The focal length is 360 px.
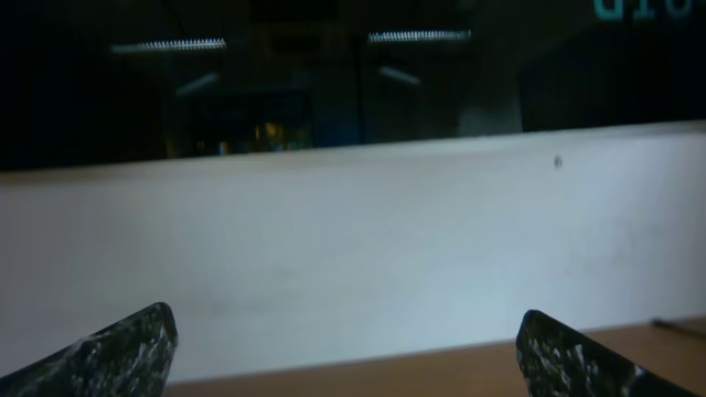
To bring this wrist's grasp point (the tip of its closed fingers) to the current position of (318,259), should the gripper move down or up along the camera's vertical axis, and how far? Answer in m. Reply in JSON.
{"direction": "down", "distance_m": 0.073}

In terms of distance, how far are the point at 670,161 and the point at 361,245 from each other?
622 millimetres

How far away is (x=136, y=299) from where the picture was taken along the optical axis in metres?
0.616

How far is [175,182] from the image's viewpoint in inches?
24.04

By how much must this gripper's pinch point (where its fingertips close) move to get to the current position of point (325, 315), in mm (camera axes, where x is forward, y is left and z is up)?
(552, 49, -176)

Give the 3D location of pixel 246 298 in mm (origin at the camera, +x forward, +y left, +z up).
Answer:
(633, 190, -175)

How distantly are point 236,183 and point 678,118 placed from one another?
0.978m

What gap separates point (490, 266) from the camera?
0.669m

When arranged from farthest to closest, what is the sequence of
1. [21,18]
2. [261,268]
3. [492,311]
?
[21,18]
[492,311]
[261,268]

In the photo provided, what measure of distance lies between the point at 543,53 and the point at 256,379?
96.9 centimetres

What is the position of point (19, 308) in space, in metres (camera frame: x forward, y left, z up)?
(0.600, 0.565, -0.183)

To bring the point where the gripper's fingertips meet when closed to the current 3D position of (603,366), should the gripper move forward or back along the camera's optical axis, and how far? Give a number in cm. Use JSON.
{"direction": "back", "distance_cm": 2.8}

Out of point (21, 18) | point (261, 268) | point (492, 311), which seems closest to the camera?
point (261, 268)

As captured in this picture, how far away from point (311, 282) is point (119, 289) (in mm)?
330

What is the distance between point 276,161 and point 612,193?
63.7cm

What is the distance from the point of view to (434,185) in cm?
64.9

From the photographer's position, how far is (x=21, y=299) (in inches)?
23.60

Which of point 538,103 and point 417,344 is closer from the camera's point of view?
point 417,344

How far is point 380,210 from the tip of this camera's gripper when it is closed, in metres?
0.551

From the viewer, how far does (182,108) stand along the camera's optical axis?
893mm

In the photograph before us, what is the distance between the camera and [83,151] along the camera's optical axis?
0.847 m

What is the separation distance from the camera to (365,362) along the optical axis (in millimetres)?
647

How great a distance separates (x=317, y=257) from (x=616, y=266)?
22.83 inches

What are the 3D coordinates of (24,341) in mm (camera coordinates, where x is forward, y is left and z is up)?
(604, 559, -241)

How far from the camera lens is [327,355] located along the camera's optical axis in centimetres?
65.2

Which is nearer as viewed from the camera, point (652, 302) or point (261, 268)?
point (261, 268)
